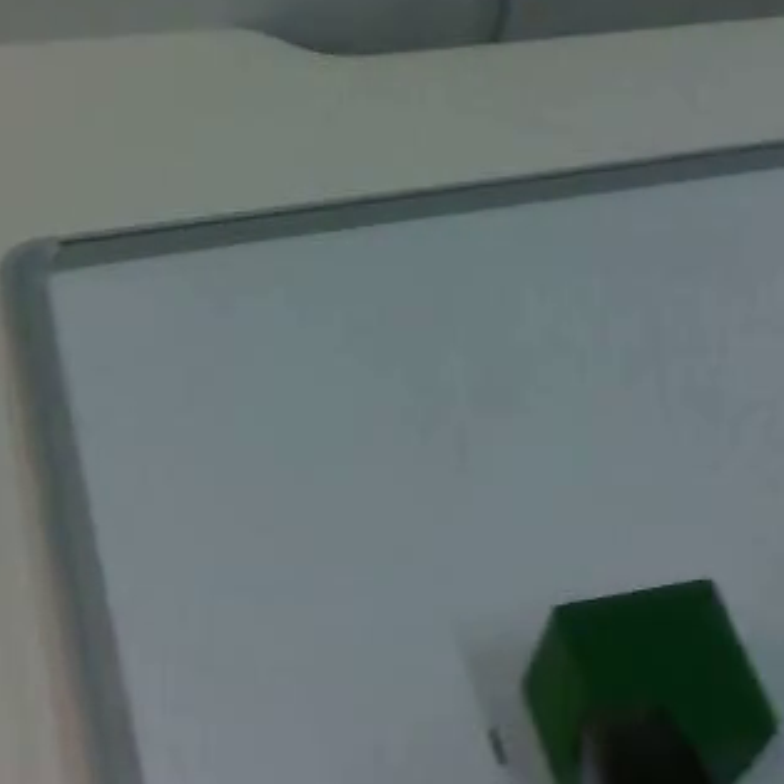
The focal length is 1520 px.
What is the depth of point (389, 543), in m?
0.51
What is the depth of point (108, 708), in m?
0.46
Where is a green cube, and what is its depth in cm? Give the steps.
Position in the image: (650, 690)
Endpoints: (530, 718), (758, 677)
Size in pixels = sqrt((758 - 530)^2 + (718 - 677)^2) = 232 px
Actual size: about 7.0 cm
Distance = focal length * actual size / size in pixels = 1520 * 7.0 / 232 = 45.9 cm
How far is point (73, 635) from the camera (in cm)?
47.6
